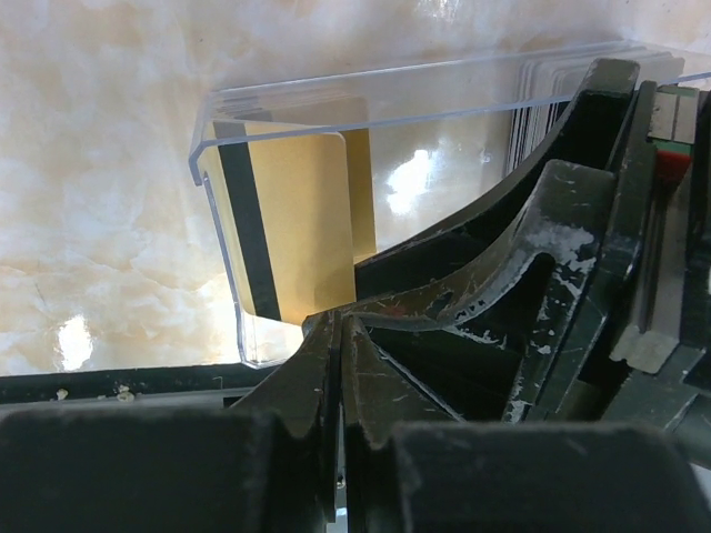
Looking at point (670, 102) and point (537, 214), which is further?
point (670, 102)

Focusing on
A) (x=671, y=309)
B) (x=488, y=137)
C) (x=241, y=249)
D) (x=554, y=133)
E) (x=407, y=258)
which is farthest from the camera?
(x=488, y=137)

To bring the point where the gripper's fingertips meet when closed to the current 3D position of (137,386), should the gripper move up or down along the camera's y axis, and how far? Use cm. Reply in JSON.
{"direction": "down", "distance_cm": 5.1}

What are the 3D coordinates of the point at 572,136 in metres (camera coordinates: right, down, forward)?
(0.052, -0.031, 0.116)

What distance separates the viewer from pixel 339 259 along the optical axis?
0.584ft

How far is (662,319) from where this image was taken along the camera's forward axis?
71mm

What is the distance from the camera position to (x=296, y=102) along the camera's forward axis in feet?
0.588

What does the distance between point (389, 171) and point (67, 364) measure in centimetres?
19.2

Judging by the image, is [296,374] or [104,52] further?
[104,52]

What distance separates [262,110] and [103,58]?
2.46 inches

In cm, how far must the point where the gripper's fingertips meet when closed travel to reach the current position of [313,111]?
7.6

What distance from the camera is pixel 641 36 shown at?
21.8cm

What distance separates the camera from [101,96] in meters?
0.179

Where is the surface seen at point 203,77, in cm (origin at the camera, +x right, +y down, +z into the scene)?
(-5.9, -7.4, 18.4)

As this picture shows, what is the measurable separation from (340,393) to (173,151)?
0.488 feet

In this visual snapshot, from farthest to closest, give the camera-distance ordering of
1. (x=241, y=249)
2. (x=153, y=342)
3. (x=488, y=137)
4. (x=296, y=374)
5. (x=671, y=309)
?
(x=153, y=342), (x=488, y=137), (x=241, y=249), (x=296, y=374), (x=671, y=309)

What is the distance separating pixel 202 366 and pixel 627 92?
0.792 feet

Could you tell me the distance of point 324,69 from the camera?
193mm

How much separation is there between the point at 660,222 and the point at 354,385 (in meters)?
0.061

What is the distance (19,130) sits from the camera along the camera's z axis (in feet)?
0.585

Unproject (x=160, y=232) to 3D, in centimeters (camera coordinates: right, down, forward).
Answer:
(-8.9, -1.5, 21.6)

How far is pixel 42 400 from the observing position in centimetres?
26.8

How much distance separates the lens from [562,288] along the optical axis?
0.275ft

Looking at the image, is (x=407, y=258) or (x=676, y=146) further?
(x=407, y=258)

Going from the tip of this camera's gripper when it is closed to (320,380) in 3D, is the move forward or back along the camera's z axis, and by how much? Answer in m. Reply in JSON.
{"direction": "back", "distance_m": 0.058}

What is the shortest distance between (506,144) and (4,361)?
27.0cm

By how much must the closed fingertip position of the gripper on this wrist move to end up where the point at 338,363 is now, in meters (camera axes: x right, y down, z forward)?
(0.002, 0.001, -0.047)
